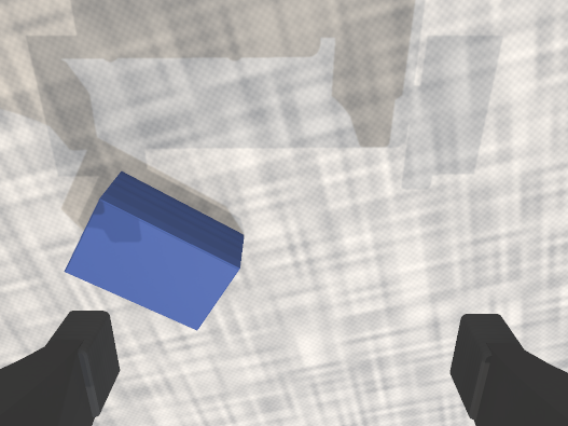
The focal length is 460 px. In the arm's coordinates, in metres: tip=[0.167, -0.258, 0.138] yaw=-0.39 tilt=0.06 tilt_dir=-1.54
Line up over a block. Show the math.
Block: pixel (156, 251)
Going straight down, the gripper lands at: (282, 217)
Error right in the image: about -0.041 m
Error up in the image: about -0.001 m
Image right, in the arm's axes = (cos(yaw), sin(yaw)) = (cos(-0.39), sin(-0.39)) = (0.925, -0.380)
Image up, in the arm's axes = (-sin(yaw), cos(yaw)) = (0.380, 0.925)
Move = error right * image right + error up * image up = -0.041 * (0.925, -0.380) + (-0.001) * (0.380, 0.925) = (-0.038, 0.015) m
New position = tip + move = (0.167, -0.258) + (-0.038, 0.015) = (0.129, -0.243) m
Distance to move = sqrt((-0.038)^2 + 0.015^2) = 0.041 m
Lined up before the move (within 0.02 m)? 0.041 >= 0.02, so no
